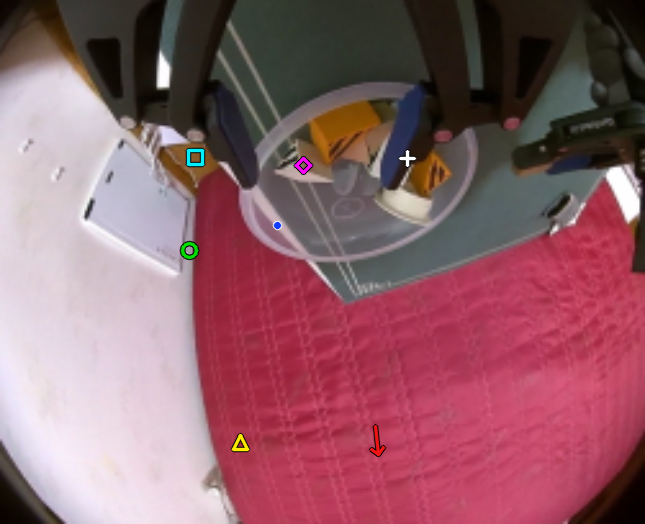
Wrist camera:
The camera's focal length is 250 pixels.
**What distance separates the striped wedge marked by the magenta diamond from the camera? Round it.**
It's roughly 17 cm from the lens.

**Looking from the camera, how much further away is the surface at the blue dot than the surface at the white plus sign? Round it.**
Approximately 19 cm.

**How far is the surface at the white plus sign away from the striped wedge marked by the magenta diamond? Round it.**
roughly 10 cm

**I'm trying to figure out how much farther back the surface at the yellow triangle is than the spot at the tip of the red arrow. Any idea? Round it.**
The surface at the yellow triangle sits 8 cm further back.

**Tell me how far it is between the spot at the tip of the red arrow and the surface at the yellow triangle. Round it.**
That's roughly 38 cm.

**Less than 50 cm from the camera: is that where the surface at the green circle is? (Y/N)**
N

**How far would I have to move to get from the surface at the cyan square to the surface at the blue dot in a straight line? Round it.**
~87 cm

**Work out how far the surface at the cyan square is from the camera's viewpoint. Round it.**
Looks like 90 cm.

